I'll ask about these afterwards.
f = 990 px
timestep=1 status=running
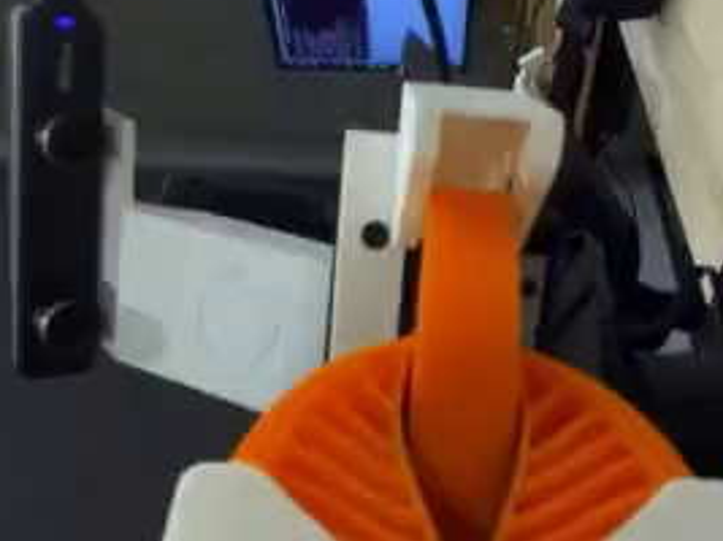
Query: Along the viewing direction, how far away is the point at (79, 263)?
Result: 34.3 cm.
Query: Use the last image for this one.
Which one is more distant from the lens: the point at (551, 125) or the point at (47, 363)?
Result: The point at (47, 363).
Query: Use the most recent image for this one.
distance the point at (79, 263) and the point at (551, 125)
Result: 18.5 cm.
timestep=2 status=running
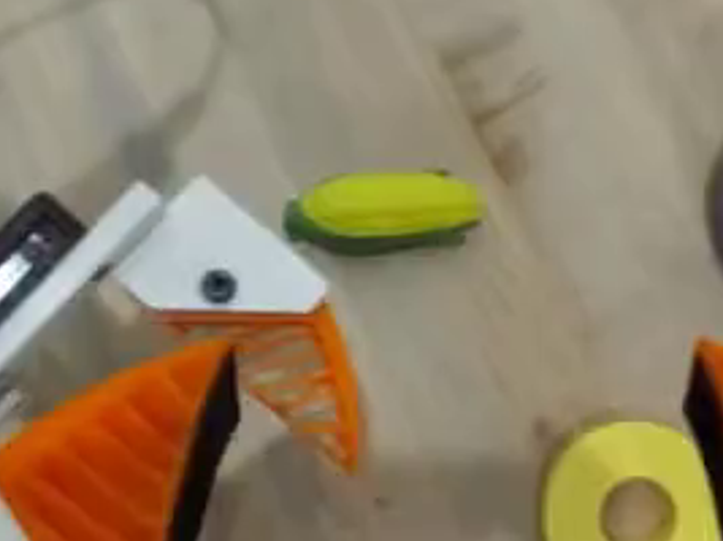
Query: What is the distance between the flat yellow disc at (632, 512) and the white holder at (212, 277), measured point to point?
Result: 26.1 cm.
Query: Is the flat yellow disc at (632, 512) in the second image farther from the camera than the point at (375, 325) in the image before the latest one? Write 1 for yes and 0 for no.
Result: 1
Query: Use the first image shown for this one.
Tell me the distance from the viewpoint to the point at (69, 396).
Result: 296.3 cm.
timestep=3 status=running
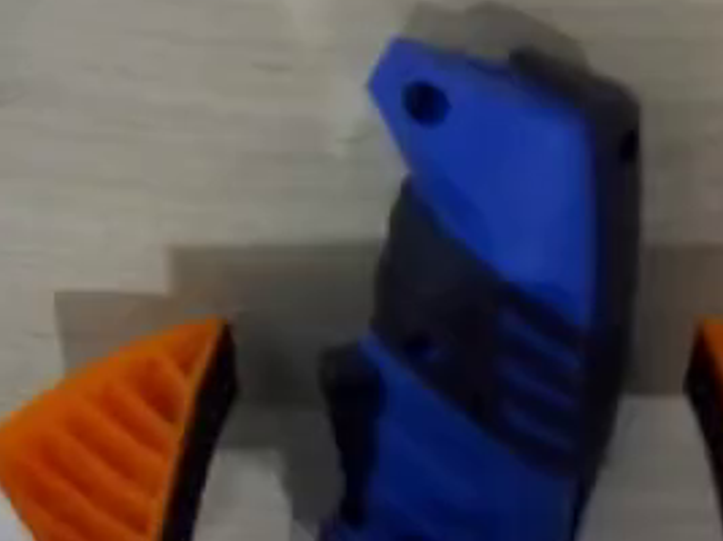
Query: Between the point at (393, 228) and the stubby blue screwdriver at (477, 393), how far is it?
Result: 3.3 cm.
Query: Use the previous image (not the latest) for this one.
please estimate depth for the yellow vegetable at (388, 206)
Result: 44.8 cm.
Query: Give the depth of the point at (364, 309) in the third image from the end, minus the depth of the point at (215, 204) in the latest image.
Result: 8.0 cm.
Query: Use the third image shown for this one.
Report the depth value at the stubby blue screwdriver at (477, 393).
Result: 17.2 cm.
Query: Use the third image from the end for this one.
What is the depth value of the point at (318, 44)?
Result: 203.4 cm.
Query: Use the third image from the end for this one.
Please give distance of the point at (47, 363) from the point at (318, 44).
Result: 175.4 cm.
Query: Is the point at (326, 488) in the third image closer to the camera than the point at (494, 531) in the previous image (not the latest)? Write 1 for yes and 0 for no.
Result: 1
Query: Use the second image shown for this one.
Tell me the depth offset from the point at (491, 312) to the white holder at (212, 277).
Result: -17.7 cm.
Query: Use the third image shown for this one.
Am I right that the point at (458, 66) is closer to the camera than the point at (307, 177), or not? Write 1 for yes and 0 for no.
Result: 1
